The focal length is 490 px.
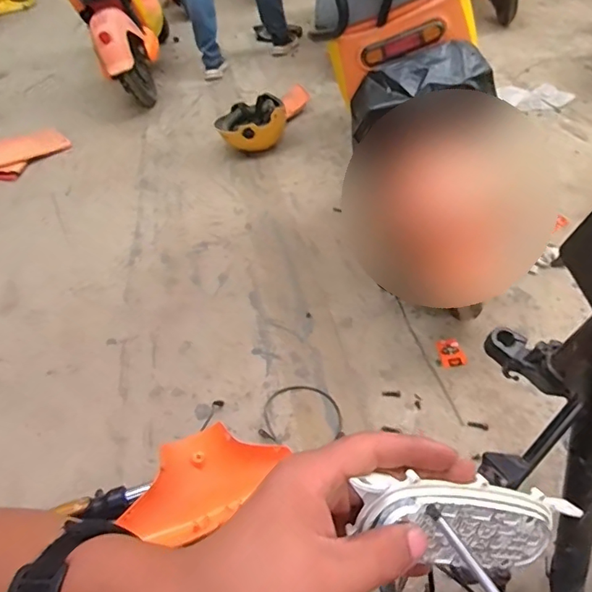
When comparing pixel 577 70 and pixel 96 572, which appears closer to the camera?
pixel 96 572

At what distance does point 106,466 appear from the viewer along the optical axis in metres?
0.908

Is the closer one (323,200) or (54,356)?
(54,356)

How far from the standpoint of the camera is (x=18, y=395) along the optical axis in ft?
3.577

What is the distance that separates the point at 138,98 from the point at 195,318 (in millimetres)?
1445

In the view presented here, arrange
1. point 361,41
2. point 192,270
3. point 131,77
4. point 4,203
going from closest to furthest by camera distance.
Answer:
point 361,41 < point 192,270 < point 4,203 < point 131,77

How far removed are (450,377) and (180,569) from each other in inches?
34.71

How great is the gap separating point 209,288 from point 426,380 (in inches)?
23.77

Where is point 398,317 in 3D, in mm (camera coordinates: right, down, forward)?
(243, 51, 1172)

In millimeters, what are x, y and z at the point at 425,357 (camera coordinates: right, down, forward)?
(284, 135, 1081)

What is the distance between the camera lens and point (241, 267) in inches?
53.83

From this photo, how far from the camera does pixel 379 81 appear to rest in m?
0.912

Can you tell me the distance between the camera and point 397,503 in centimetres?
25.3

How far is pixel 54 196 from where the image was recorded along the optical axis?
1748 mm

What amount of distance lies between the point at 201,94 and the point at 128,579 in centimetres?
244.3

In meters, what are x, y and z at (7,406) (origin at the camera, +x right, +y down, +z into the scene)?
(-0.626, 0.241, 1.071)

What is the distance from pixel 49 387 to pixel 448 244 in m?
1.035

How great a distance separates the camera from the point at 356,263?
1.341 metres

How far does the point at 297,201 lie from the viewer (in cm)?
157.9

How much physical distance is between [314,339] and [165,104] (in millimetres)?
1679

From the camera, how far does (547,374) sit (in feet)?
2.076

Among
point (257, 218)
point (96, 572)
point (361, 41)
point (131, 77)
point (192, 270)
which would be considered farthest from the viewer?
point (131, 77)

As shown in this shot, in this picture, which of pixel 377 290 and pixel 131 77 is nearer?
pixel 377 290
